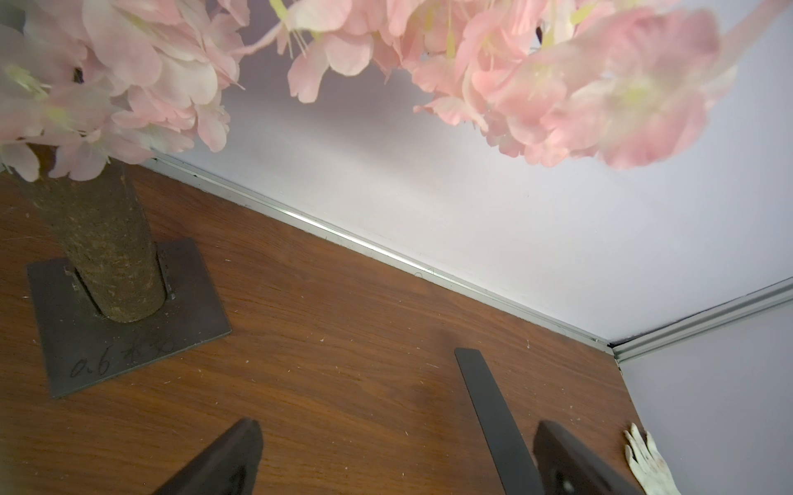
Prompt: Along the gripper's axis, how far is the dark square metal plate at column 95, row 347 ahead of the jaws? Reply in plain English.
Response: Depth-wise, along the approach, the dark square metal plate lies in front of the fingers by 5.6 inches.

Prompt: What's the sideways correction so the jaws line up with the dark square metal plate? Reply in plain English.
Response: Relative to the jaws, the side-to-side position of the dark square metal plate is 11.5 inches to the left.

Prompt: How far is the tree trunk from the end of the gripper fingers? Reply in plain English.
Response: The distance separating the tree trunk from the fingertips is 9.0 inches.

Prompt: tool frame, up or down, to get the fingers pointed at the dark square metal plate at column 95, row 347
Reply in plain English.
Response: To aim directly at the dark square metal plate at column 95, row 347, the end effector must shift, in its own frame, down.

